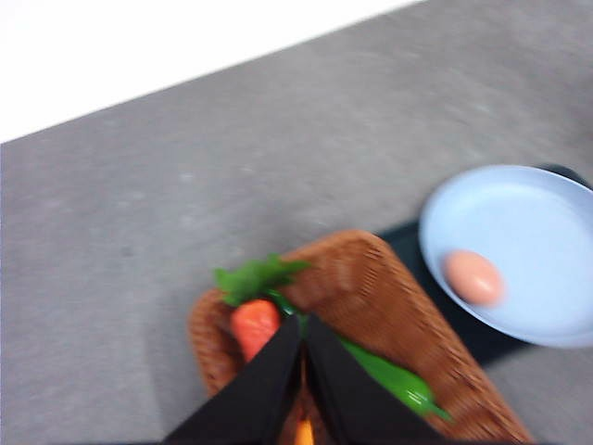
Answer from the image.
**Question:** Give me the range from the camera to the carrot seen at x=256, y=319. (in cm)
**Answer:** approx. 36.1 centimeters

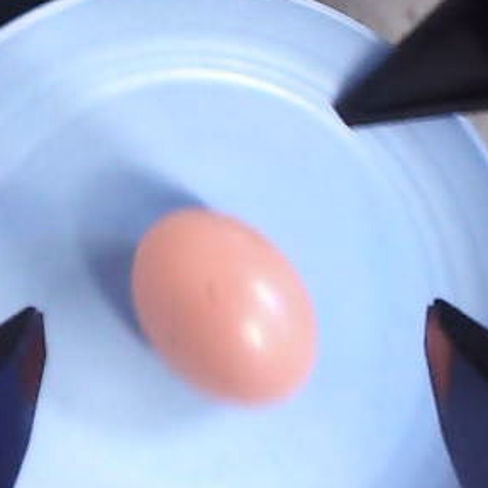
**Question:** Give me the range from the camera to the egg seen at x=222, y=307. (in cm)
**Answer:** approx. 20.5 centimeters

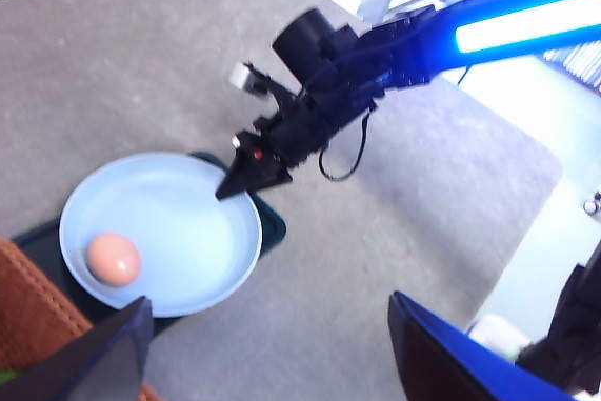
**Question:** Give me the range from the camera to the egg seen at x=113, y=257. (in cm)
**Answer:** approx. 45.2 centimeters

